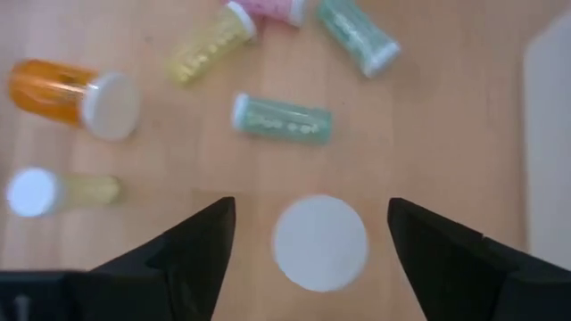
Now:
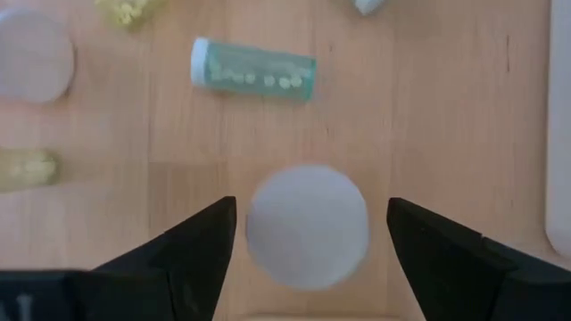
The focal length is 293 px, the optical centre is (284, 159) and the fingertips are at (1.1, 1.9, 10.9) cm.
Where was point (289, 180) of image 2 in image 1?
[305, 206]
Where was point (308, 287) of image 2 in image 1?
[317, 290]
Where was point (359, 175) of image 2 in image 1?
[361, 205]
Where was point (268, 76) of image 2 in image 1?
[292, 123]
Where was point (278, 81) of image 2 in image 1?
[300, 127]
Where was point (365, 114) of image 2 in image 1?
[369, 156]
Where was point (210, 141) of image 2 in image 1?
[243, 175]
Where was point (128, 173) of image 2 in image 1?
[175, 198]
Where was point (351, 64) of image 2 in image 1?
[360, 116]
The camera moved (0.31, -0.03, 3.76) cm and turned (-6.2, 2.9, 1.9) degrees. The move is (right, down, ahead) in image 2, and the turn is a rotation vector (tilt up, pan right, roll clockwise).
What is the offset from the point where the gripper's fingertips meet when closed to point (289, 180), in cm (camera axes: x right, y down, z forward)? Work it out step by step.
Same point in image 1: (305, 206)
Lens distortion: small
Without the rotation = (305, 206) rotated by (6.2, -2.9, -1.9) degrees = (291, 173)
Disparity in y = 173 − 180 = -7 px, too small to triangulate
Depth ≈ 10.2 cm
Right of the camera = (x − centre x) × depth / focal length = (289 − 284) × 10.2 / 293 = 0.2 cm
Down from the camera = (y − centre y) × depth / focal length = (180 − 159) × 10.2 / 293 = 0.7 cm
Offset = (right, down, depth) − fingertips = (0.2, 0.7, 10.2) − (1.1, 1.9, 10.9) = (-0.9, -1.2, -0.7) cm
Would the fingertips close on that exact spot? maybe
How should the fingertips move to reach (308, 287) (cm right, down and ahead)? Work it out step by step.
Same point in image 1: (317, 290)
Lens distortion: small
Without the rotation = (317, 290) rotated by (6.2, -2.9, -1.9) degrees = (305, 252)
Disparity in y = 252 − 287 = -35 px
Pixels from centre = 252 − 159 = 93 px
Depth = (focal length × move down − pixels from centre × move ahead) / disparity = (293 × (-0.03) − 93 × 3.76) / (-35) = (-8.79 − 349.68) / (-35) = -358.47 / (-35) = 10.2 cm
Right of the camera = (x − centre x) × depth / focal length = (308 − 284) × 10.2 / 293 = 0.8 cm
Down from the camera = (y − centre y) × depth / focal length = (287 − 159) × 10.2 / 293 = 4.5 cm
Offset = (right, down, depth) − fingertips = (0.8, 4.5, 10.2) − (1.1, 1.9, 10.9) = (-0.3, 2.6, -0.7) cm
Would the fingertips close on that exact spot? no
